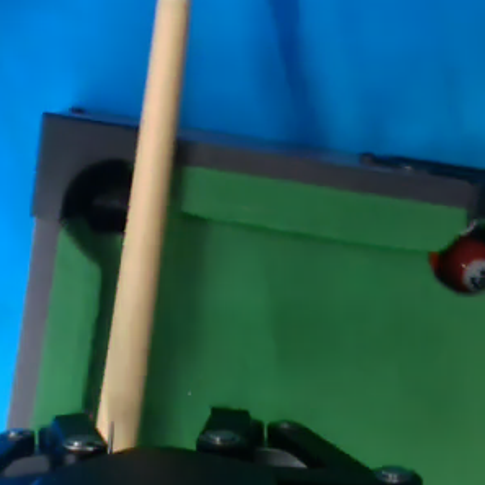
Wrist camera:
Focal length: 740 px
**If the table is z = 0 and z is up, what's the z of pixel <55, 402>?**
It's 0.7 inches up.

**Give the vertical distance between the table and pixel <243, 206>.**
Its height is 0.6 inches.

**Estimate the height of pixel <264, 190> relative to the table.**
It's 0.6 inches up.

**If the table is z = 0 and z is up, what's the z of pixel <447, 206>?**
Its height is 0.6 inches.

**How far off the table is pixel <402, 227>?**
It's 0.6 inches up.

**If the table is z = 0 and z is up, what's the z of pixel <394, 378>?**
It's 0.0 inches up.

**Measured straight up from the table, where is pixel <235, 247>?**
Its height is 0.0 inches.

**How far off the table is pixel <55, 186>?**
Its height is 0.7 inches.

